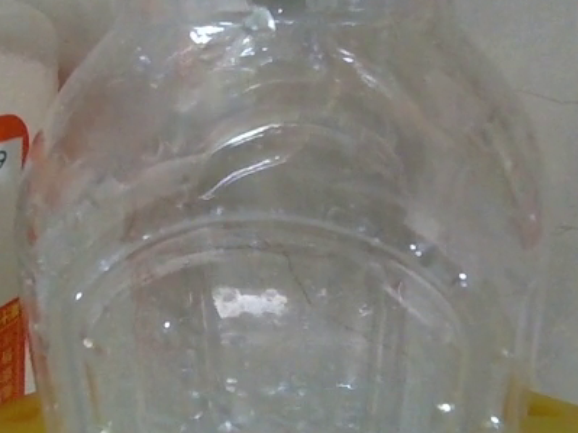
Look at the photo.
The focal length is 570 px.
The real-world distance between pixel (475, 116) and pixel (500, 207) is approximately 0.7 inches.
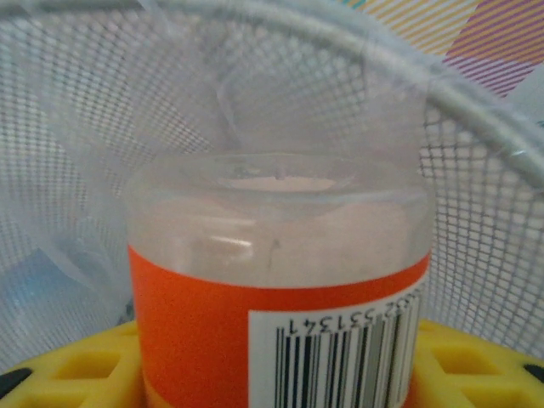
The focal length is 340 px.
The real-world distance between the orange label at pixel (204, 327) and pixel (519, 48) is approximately 14.9 inches.
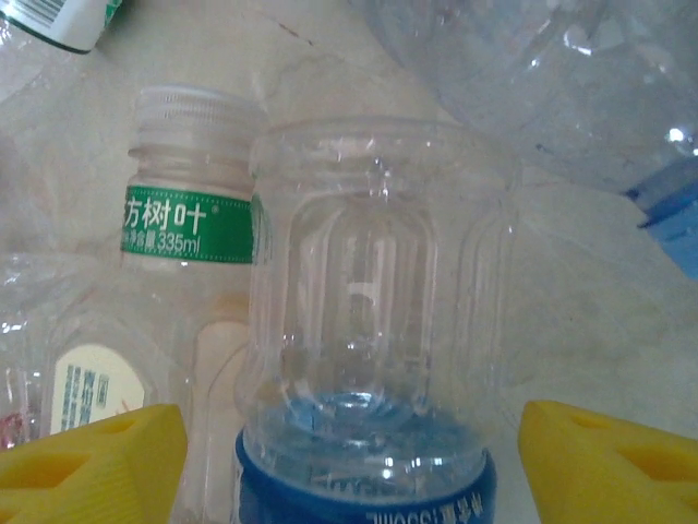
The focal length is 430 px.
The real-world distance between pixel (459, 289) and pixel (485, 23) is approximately 3.2 inches.
